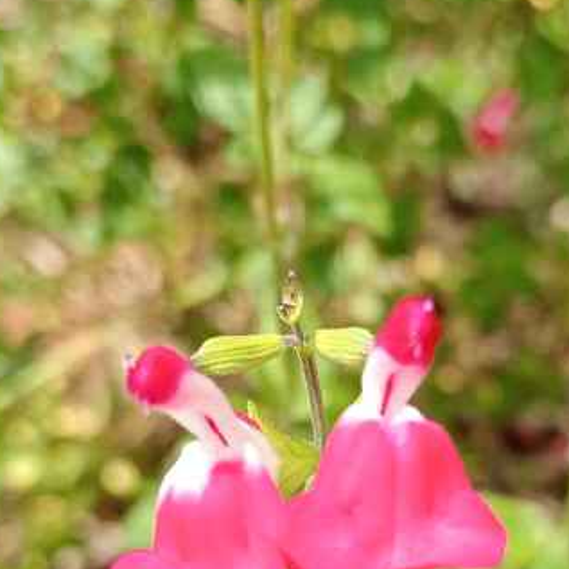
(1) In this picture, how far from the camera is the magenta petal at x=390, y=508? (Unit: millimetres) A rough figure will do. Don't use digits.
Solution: One hundred sixty-six millimetres
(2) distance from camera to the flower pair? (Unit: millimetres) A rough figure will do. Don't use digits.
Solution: One hundred sixty-three millimetres
